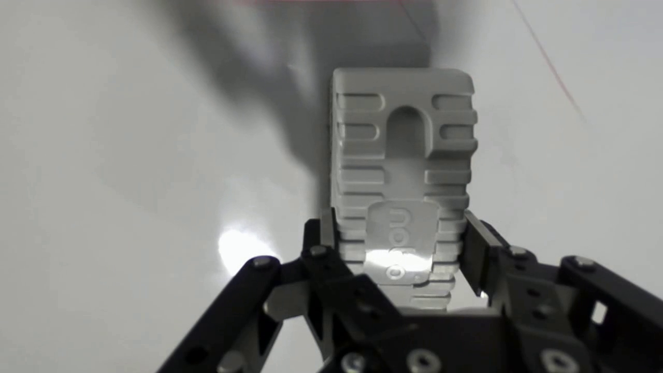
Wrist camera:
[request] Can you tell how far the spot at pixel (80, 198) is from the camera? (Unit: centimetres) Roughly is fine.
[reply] 18 centimetres
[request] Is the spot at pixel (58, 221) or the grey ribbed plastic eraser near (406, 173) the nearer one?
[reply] The grey ribbed plastic eraser near (406, 173)
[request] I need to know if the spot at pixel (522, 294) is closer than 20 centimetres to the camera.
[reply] Yes
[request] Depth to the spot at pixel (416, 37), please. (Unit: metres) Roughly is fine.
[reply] 0.17 metres
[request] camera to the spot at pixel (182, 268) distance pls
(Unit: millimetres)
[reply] 202 millimetres
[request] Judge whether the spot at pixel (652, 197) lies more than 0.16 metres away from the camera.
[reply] Yes
